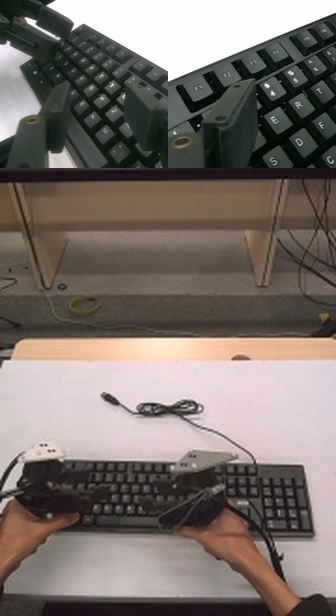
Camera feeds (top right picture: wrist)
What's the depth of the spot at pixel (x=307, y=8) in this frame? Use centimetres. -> Roughly 22.9 centimetres from the viewpoint.
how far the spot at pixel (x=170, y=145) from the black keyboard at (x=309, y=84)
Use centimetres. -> Close to 10.8 centimetres.
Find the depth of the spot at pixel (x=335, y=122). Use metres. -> The camera is 0.147 metres from the spot at pixel (x=335, y=122).
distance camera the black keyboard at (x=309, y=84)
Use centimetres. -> 15.9 centimetres from the camera.
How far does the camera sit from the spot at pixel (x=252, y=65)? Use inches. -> Estimated at 6.2 inches.
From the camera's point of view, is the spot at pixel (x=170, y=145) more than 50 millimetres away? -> Yes
